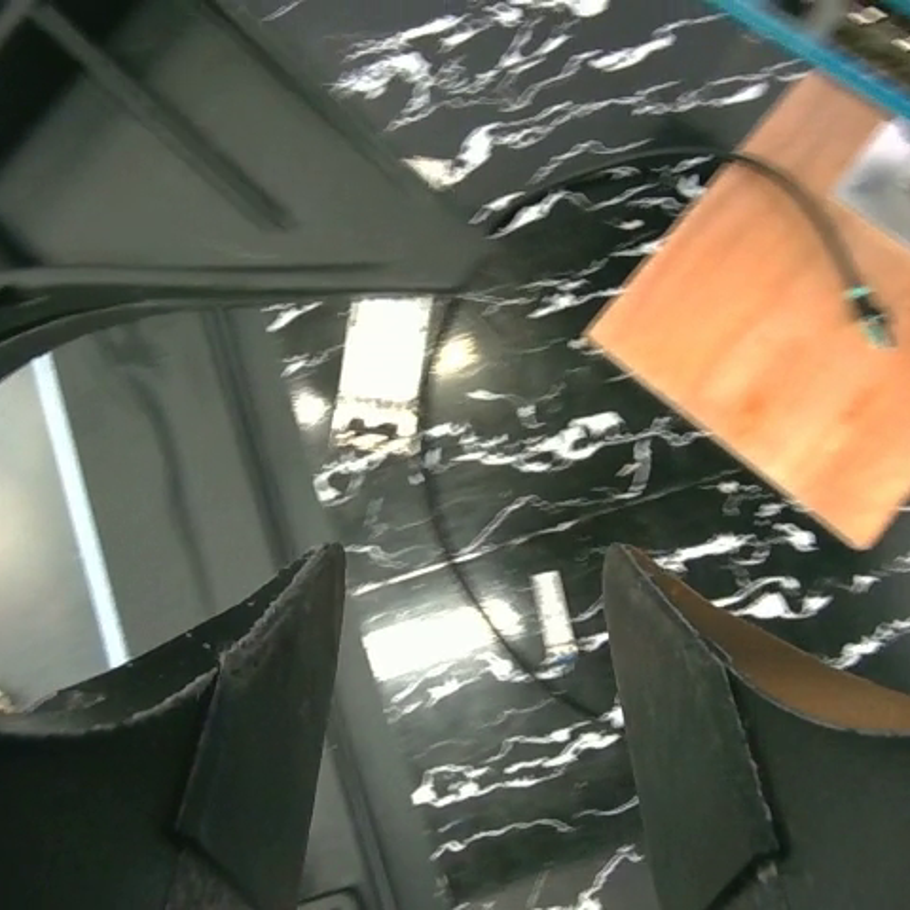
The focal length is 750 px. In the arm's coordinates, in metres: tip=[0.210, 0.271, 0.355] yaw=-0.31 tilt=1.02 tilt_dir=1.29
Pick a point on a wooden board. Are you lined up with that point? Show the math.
Wooden board: pixel (732, 323)
Going straight down, the gripper lands at: (511, 568)
Error right in the image ≈ 0.147 m
Error up in the image ≈ 0.155 m
Image right, in the arm's axes = (cos(yaw), sin(yaw)) = (cos(-0.31), sin(-0.31)) = (0.952, -0.305)
Image up, in the arm's axes = (-sin(yaw), cos(yaw)) = (0.305, 0.952)
Move = error right · image right + error up · image up = 0.147 · (0.952, -0.305) + 0.155 · (0.305, 0.952) = (0.187, 0.103) m
Goal = tip + move = (0.210, 0.271) + (0.187, 0.103) = (0.397, 0.374) m
Distance to move = √(0.187² + 0.103²) = 0.213 m
Lined up (within 0.02 m)? 0.213 ≥ 0.02, so no
